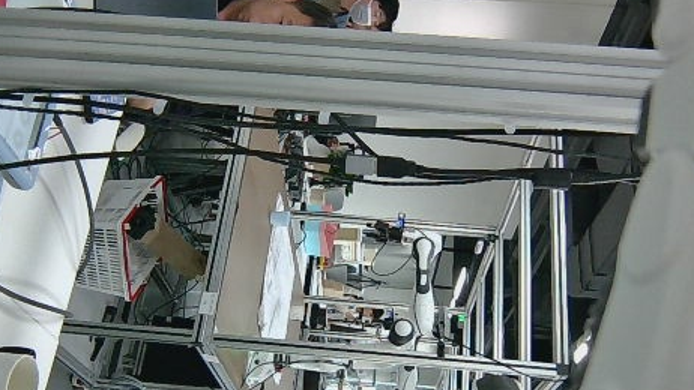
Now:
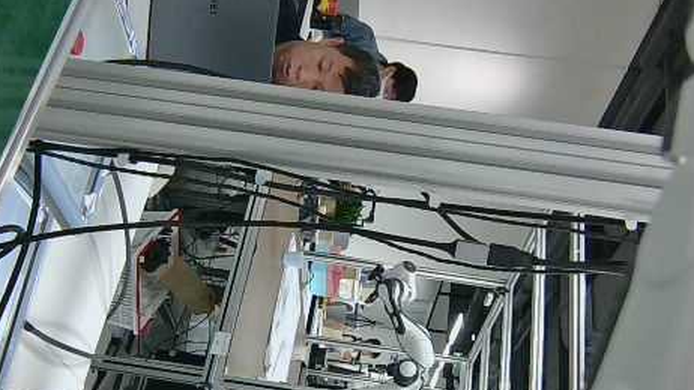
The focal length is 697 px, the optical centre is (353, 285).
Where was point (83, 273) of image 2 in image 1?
[45, 231]
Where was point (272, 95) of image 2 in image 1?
[163, 25]
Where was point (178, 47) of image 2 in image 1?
[121, 0]
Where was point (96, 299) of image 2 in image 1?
[63, 256]
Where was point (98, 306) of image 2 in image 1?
[66, 264]
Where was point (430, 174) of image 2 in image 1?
[315, 90]
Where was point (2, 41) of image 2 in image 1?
out of view
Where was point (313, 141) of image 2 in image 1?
[203, 67]
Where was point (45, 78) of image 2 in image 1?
out of view
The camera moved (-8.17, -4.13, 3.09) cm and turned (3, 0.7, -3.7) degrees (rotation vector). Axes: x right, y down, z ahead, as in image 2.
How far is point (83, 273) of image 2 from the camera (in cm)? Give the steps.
Match in image 1: (45, 231)
Lens distortion: small
Corrected for the turn = (45, 231) rotated by (-3, -0.7, 3.7) degrees = (39, 247)
Disparity in x = 39 − 83 = -44 px
Pixels from centre = 39 − 353 = -314 px
Depth = (focal length × move right − pixels from centre × move ahead) / disparity = (697 × (-8.17) − (-314) × 3.09) / (-44) = (-5694.49 − (-970.26)) / (-44) = -4724.23 / (-44) = 107.4 cm
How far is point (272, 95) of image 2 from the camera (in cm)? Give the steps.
Match in image 1: (163, 25)
Lens distortion: small
Corrected for the turn = (163, 25) rotated by (-3, -0.7, 3.7) degrees = (173, 53)
Disparity in x = 173 − 272 = -99 px
Pixels from centre = 173 − 353 = -180 px
Depth = (focal length × move right − pixels from centre × move ahead) / disparity = (697 × (-8.17) − (-180) × 3.09) / (-99) = (-5694.49 − (-556.2)) / (-99) = -5138.29 / (-99) = 51.9 cm
